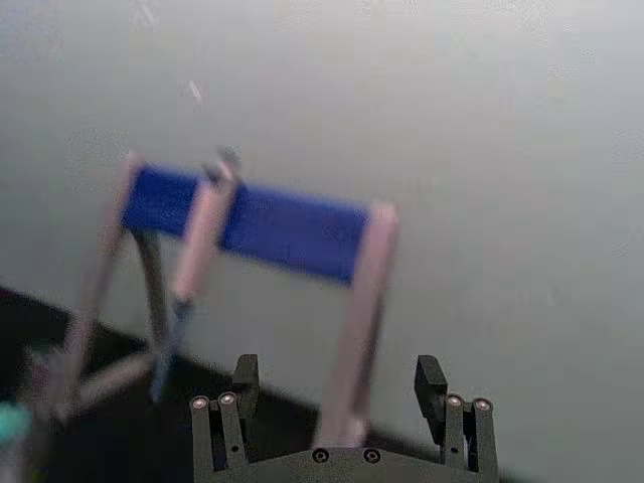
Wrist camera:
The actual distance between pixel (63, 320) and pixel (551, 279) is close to 26.1 inches.
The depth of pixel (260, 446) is 16.3 inches.
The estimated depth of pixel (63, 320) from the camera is 23.7 inches.
